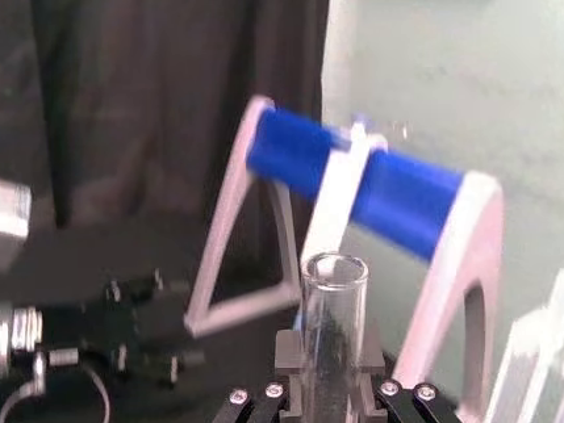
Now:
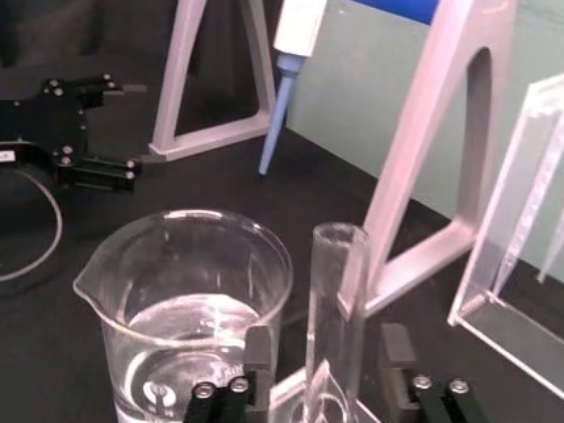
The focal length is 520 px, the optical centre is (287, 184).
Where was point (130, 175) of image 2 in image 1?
[174, 377]
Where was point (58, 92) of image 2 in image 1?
[117, 298]
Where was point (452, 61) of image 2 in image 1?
[448, 300]
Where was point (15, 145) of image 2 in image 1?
[79, 346]
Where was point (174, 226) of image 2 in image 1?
out of view
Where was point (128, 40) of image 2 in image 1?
[167, 202]
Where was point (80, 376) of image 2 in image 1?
out of view
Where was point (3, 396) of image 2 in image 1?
out of view
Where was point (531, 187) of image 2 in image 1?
[522, 407]
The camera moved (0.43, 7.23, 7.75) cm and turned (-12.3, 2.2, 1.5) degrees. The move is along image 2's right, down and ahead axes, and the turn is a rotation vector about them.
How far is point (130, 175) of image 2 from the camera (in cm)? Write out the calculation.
Same point in image 1: (174, 377)
Lens distortion: small
Without the rotation = (174, 377) rotated by (12.3, -2.2, -1.5) degrees = (163, 262)
Parallax in y = 262 - 175 = 87 px
Pixels from centre = 262 - 184 = 78 px
Depth = (focal length · move down - pixels from centre · move ahead) / parallax = (520 · 7.23 - 78 · 7.75) / 87 = (3759.6 - 604.5) / 87 = 3155.1 / 87 = 36.3 cm
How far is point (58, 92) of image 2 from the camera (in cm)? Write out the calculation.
Same point in image 1: (117, 298)
Lens distortion: small
Without the rotation = (117, 298) rotated by (12.3, -2.2, -1.5) degrees = (101, 190)
Parallax in y = 190 - 92 = 98 px
Pixels from centre = 190 - 184 = 6 px
Depth = (focal length · move down - pixels from centre · move ahead) / parallax = (520 · 7.23 - 6 · 7.75) / 98 = (3759.6 - 46.5) / 98 = 3713.1 / 98 = 37.9 cm
